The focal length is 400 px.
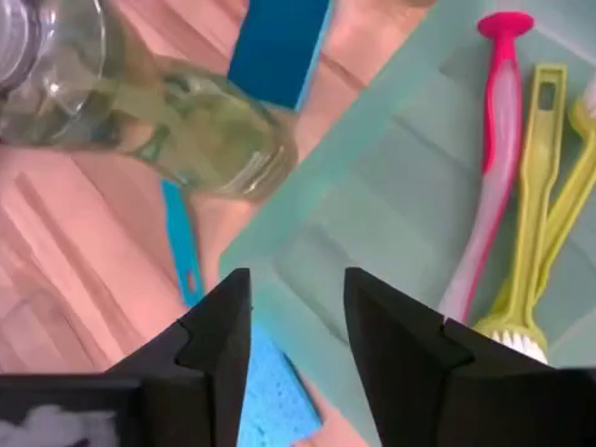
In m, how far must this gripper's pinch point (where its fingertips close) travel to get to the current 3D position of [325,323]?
0.191

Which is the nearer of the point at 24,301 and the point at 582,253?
the point at 582,253

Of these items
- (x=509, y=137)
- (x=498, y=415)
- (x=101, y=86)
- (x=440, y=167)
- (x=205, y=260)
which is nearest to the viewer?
(x=498, y=415)

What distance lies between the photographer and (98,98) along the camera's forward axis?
0.134 metres

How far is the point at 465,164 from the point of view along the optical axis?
10.54 inches

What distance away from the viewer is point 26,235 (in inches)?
15.02

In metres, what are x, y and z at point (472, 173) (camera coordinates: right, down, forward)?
(0.111, -0.032, 0.267)

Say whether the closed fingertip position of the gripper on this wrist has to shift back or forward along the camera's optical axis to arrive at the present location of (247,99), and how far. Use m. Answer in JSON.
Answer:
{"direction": "forward", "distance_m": 0.128}

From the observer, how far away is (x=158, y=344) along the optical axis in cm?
6.4

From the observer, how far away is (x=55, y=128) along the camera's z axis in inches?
5.19

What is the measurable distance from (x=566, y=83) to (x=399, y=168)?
0.344 ft

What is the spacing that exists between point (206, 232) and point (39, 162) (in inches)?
7.99

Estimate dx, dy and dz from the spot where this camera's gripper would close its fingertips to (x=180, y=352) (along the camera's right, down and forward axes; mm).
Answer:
(-20, 2, -48)

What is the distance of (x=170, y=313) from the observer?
1.086 feet

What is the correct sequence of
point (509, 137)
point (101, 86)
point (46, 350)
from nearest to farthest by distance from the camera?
1. point (101, 86)
2. point (509, 137)
3. point (46, 350)

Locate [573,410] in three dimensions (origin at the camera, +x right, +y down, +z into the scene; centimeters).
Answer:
(2.6, 1.8, 4.0)

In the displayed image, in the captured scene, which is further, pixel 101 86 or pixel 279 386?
pixel 279 386

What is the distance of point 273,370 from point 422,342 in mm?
248

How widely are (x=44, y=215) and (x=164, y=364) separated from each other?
39.2cm

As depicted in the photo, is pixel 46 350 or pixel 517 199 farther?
pixel 46 350

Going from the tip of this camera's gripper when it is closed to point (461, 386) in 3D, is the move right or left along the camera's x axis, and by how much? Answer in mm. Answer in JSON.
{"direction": "right", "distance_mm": 20}

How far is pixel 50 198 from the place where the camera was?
374 mm

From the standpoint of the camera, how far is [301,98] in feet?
0.967

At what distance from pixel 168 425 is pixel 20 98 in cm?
12.7

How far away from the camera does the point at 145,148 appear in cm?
17.7

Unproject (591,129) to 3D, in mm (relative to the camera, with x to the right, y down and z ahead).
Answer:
(158, -51, 228)

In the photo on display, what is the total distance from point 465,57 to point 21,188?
0.411m
